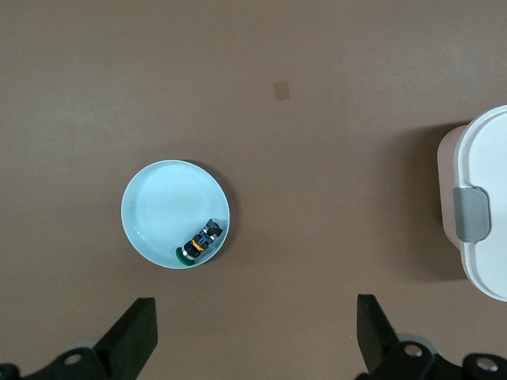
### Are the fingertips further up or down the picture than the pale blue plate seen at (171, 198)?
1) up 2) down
2

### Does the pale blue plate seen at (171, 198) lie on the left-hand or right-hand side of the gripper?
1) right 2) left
2

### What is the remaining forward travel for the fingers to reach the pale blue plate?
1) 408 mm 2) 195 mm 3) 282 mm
1

